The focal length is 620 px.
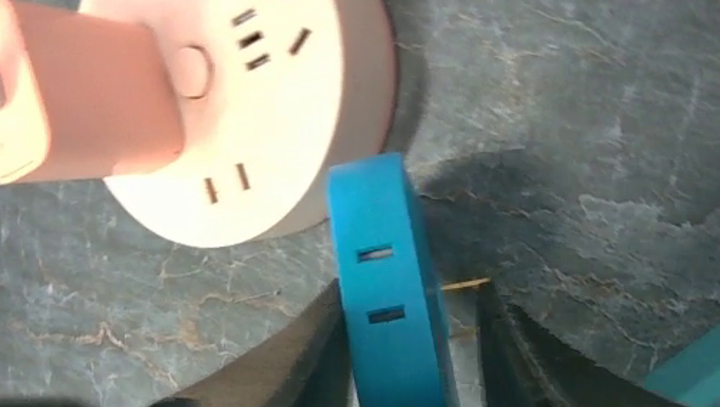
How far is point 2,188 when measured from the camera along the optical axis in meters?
0.281

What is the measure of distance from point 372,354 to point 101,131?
0.297 ft

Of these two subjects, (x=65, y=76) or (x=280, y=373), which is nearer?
(x=280, y=373)

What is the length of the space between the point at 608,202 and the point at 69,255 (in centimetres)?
21.2

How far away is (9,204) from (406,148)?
0.625 feet

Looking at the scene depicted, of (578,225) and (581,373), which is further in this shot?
(578,225)

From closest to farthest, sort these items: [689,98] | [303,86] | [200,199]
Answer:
[689,98], [303,86], [200,199]

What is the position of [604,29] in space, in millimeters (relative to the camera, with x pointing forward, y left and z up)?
(149, -61, 43)

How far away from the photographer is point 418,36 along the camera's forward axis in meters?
0.176

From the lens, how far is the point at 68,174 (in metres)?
0.164

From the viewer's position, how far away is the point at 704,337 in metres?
0.142

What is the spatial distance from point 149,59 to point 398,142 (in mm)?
73

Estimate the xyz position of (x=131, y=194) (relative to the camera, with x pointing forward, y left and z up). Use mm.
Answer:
(198, 69, 3)

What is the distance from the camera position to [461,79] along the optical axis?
0.170 meters

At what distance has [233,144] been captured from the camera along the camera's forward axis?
0.575 feet

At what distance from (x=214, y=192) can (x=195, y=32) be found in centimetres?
4.5

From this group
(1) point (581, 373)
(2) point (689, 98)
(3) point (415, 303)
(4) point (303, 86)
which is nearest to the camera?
(1) point (581, 373)

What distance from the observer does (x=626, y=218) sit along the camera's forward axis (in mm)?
151

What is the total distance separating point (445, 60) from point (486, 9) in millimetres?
18

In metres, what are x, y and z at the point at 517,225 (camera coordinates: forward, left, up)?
(0.166, -0.043, -0.006)

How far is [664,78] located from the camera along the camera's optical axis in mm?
144

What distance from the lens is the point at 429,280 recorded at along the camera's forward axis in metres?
0.139

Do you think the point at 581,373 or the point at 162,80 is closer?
the point at 581,373
